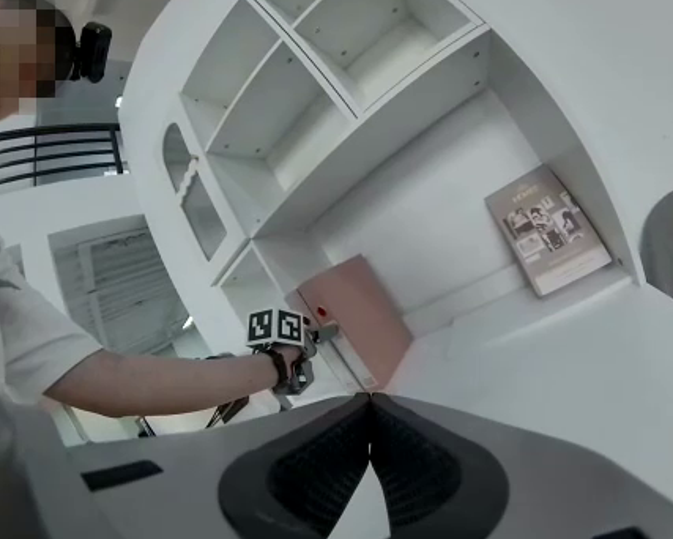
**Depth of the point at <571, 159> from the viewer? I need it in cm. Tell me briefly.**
Estimated at 28.1 centimetres.

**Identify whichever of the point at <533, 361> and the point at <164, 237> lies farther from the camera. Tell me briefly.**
The point at <164, 237>.

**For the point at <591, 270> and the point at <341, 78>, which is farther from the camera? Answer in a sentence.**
The farther one is the point at <341, 78>.

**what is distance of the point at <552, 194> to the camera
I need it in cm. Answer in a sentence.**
It's about 38.2 centimetres away.

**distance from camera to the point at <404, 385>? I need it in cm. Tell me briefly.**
About 49.0 centimetres.

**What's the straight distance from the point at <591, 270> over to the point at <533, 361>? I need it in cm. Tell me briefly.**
Straight line: 23.0 centimetres.

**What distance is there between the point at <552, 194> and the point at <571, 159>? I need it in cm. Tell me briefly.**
Straight line: 11.9 centimetres.

